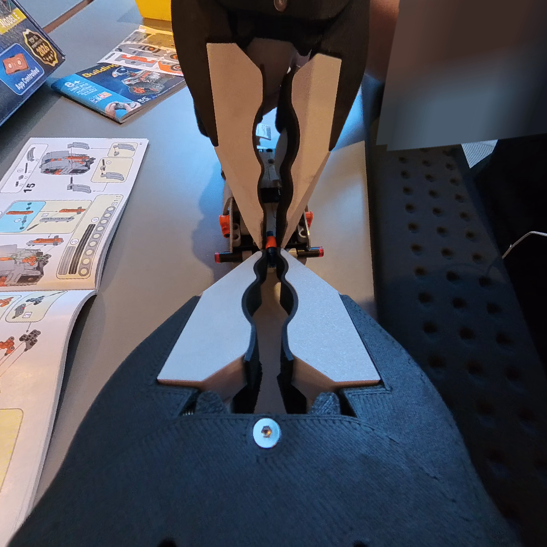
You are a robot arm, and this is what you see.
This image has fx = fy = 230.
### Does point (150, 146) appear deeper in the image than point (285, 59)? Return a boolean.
True

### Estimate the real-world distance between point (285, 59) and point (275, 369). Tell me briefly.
approx 18.9 cm

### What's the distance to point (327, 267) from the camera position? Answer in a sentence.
I'd say 19.6 cm.

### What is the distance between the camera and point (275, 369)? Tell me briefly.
About 15.8 cm from the camera.

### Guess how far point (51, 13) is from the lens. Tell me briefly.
Roughly 39.9 cm from the viewpoint.

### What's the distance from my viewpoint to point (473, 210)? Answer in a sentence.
It's about 20.2 cm away.

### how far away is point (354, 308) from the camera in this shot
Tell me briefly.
Maybe 8.9 cm.

